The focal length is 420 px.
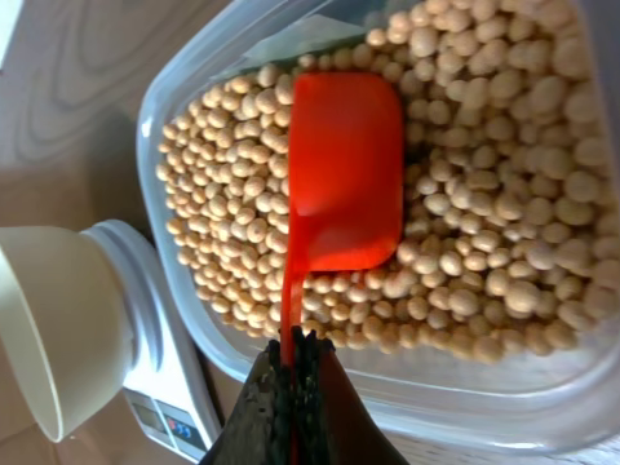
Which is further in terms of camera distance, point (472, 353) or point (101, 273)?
point (101, 273)

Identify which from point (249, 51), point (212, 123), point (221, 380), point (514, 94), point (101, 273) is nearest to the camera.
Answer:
point (514, 94)

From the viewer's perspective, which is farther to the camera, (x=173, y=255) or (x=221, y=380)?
(x=221, y=380)

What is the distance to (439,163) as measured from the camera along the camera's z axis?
4.45 inches

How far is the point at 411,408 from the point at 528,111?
78mm

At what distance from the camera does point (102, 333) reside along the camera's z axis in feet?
0.913

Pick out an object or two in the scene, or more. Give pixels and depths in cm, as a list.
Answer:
- beans (495, 194): 10.6 cm
- red scoop (346, 168): 10.6 cm
- bowl (49, 322): 24.9 cm

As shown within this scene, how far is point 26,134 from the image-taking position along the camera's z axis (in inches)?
19.50

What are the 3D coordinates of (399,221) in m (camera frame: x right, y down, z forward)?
(0.024, -0.003, 0.115)

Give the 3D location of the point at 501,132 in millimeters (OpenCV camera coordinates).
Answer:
(45, -24, 101)

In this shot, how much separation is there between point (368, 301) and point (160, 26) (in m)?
0.227

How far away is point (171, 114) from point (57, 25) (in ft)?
0.989

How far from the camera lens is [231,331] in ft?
0.540

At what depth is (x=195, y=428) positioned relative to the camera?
1.055ft

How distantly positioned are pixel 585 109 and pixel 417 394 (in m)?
0.077

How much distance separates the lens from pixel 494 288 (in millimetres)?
108

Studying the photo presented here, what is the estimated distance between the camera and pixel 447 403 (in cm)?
10.5

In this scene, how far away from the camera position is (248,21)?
0.375ft
